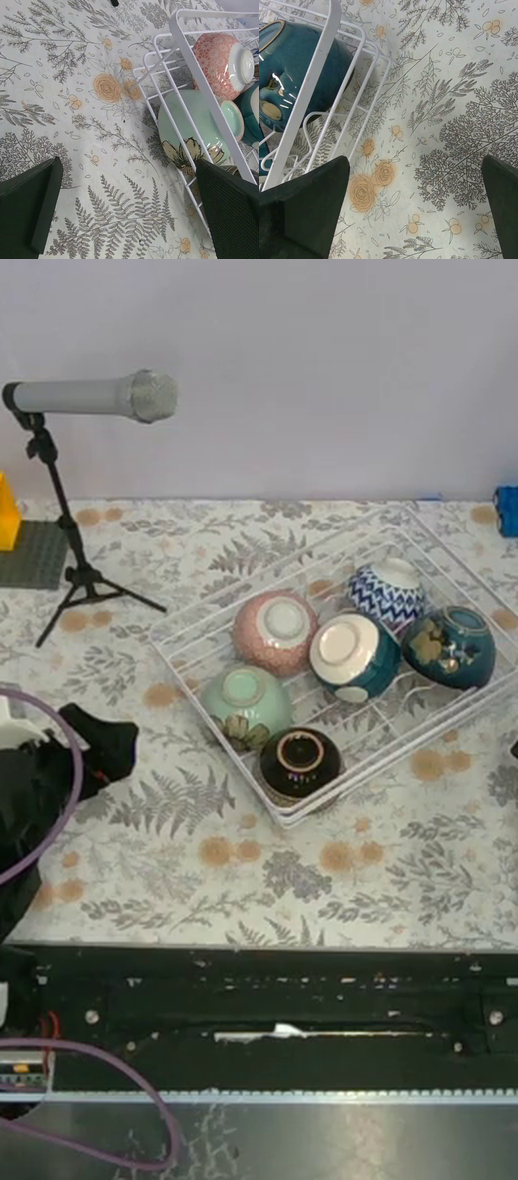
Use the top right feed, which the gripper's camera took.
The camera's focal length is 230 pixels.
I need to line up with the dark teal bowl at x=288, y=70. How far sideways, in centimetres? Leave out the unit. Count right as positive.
-11.2
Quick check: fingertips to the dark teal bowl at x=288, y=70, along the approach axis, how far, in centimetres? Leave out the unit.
9.1
